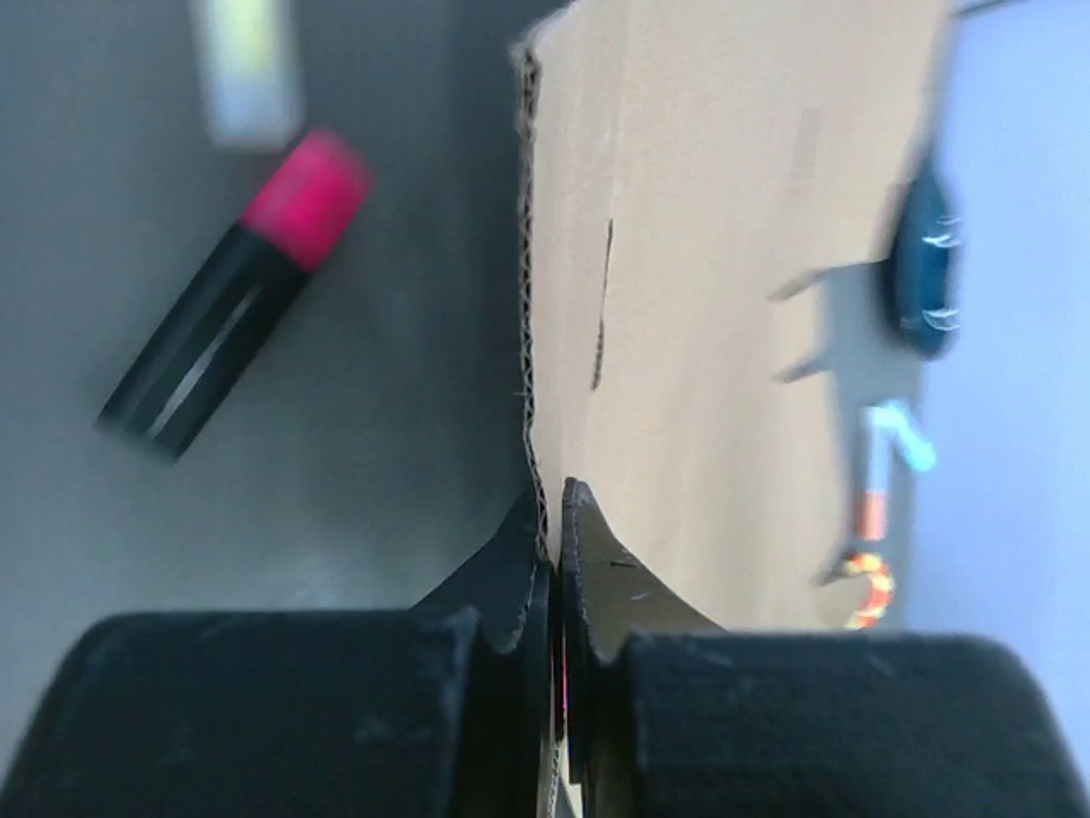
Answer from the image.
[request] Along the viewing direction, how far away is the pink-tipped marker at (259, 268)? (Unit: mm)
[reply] 194 millimetres
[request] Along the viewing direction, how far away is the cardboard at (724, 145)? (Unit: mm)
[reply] 364 millimetres
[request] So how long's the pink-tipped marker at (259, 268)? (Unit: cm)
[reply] 11.3 centimetres
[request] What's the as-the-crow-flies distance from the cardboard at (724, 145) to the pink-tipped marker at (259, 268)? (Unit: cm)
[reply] 26.8 centimetres
